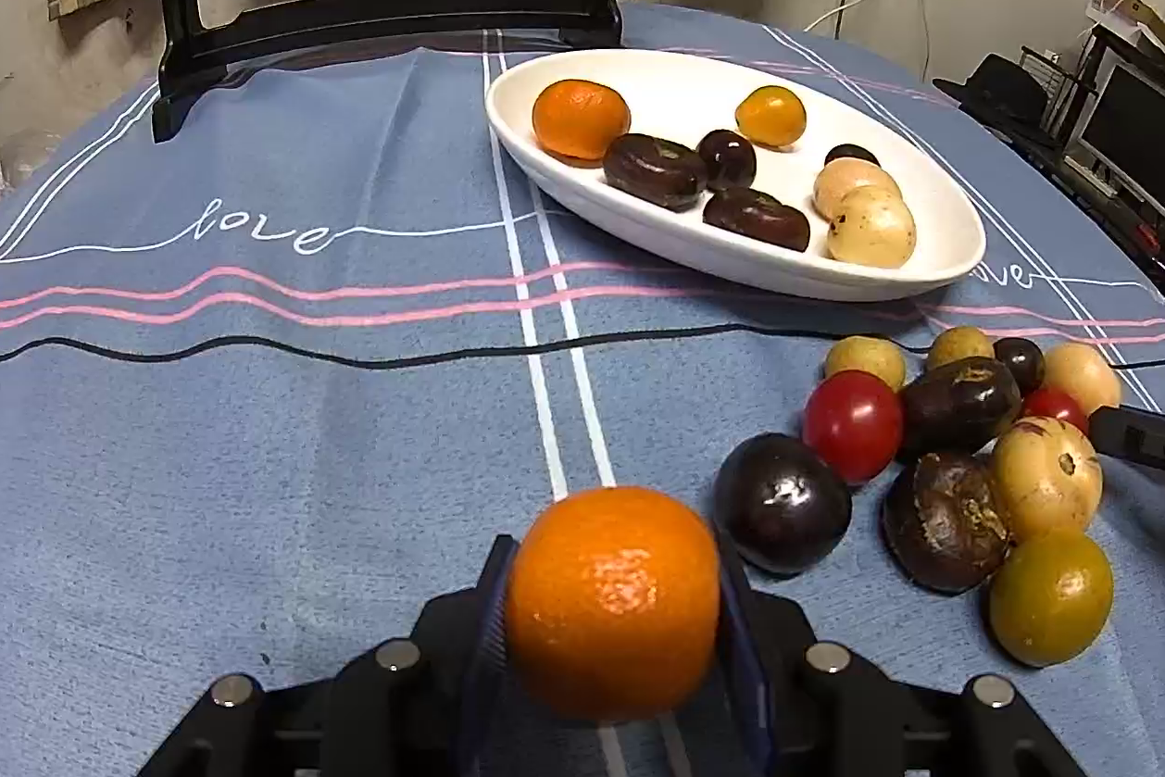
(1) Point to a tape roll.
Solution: This photo doesn't show any tape roll.
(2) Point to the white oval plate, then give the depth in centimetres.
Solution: (676, 85), 32.4 centimeters
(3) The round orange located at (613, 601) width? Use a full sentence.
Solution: The round orange located at (613, 601) is roughly 3.8 centimeters across.
